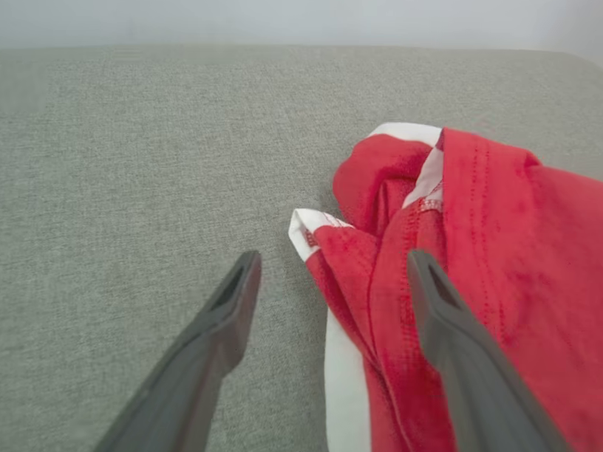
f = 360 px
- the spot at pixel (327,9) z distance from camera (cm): 46.6
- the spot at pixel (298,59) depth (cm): 30.6
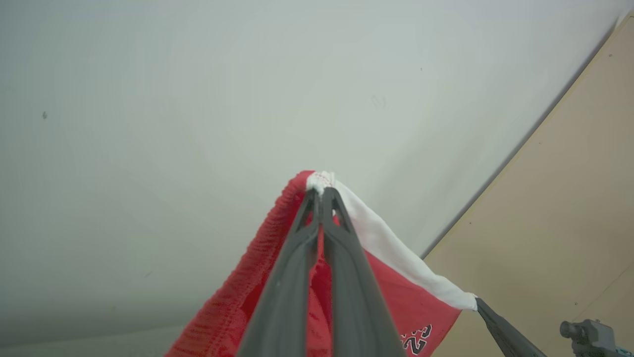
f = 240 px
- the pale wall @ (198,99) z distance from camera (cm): 34.9
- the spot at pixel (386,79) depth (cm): 49.4
